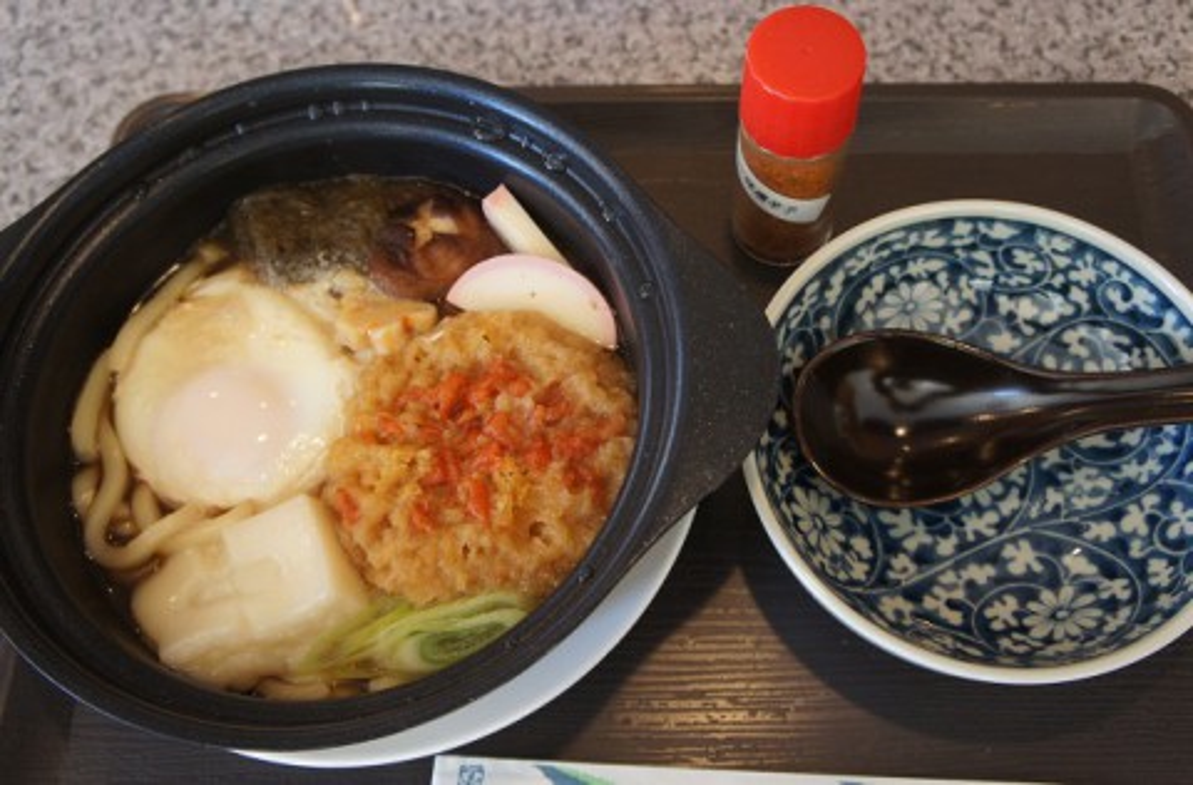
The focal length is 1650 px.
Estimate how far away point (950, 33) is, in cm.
63.8
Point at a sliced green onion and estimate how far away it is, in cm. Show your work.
Pixel: (413, 637)
Edge pixels: (301, 664), (525, 609)
Span in the image = sqrt((525 - 301)^2 + (664 - 609)^2) = 231 px
Physical span: about 6.8 cm
Depth = focal length * physical span / span in the image = 1650 * 6.8 / 231 = 48.6 cm
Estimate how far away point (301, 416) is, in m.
0.529
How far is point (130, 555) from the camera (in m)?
0.511
